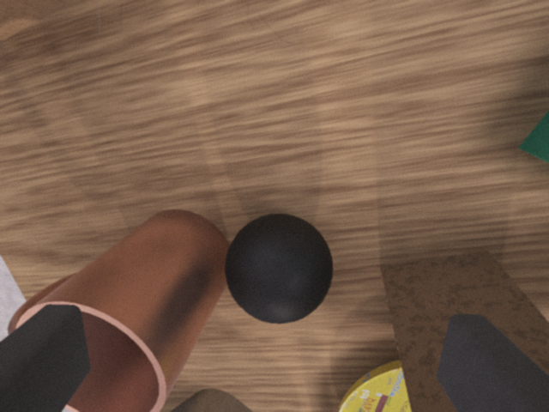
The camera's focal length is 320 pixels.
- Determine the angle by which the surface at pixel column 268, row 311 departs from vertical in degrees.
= 77
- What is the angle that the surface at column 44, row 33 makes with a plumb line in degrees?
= 90
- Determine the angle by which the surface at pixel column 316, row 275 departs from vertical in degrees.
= 39
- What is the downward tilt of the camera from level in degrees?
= 66
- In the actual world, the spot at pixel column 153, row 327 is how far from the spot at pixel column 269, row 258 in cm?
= 5
